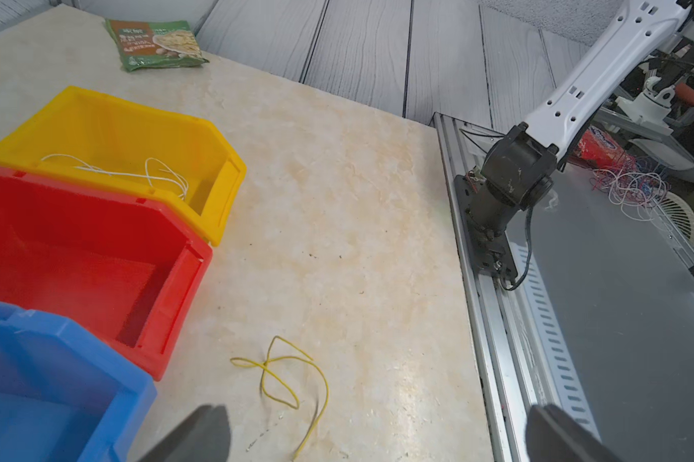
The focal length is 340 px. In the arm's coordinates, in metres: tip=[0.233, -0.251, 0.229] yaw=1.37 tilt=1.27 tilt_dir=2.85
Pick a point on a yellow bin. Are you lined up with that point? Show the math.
Yellow bin: at (108, 103)
Going straight down, the gripper lands: below the image
Error right in the image ≈ -0.238 m
Error up in the image ≈ 0.294 m
Image right, in the arm's axes = (cos(yaw), sin(yaw)) = (cos(1.37), sin(1.37)) = (0.199, 0.980)
Image up, in the arm's axes = (-sin(yaw), cos(yaw)) = (-0.980, 0.199)
Move = error right × image right + error up × image up = -0.238 × (0.199, 0.980) + 0.294 × (-0.980, 0.199) = (-0.335, -0.175) m
Target = tip + move = (0.233, -0.251) + (-0.335, -0.175) = (-0.102, -0.426) m
Distance to move = √((-0.335)² + (-0.175)²) = 0.378 m
Lined up (within 0.02 m)? 0.378 ≥ 0.02, so no
